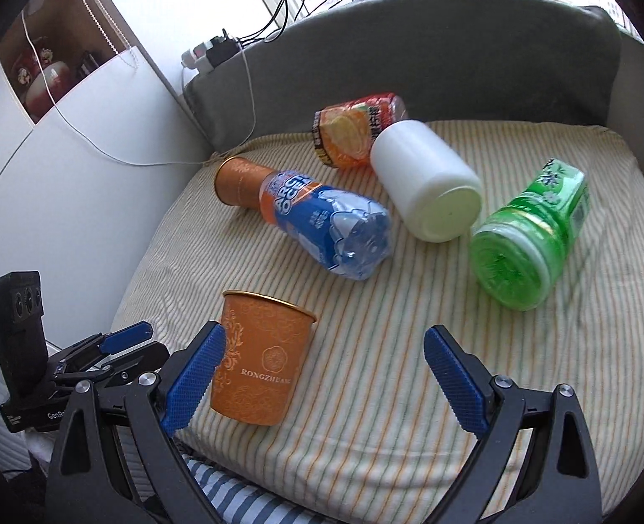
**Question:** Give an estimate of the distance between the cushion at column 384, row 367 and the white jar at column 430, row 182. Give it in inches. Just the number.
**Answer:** 5.1

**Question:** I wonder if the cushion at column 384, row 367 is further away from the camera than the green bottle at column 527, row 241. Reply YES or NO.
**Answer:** YES.

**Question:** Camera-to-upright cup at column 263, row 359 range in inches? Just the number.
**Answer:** 5.9

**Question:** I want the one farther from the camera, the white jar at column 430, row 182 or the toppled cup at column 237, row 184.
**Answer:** toppled cup

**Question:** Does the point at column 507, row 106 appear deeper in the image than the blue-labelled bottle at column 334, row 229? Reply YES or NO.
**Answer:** YES.

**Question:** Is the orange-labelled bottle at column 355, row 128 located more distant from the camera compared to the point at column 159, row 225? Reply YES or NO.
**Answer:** NO.

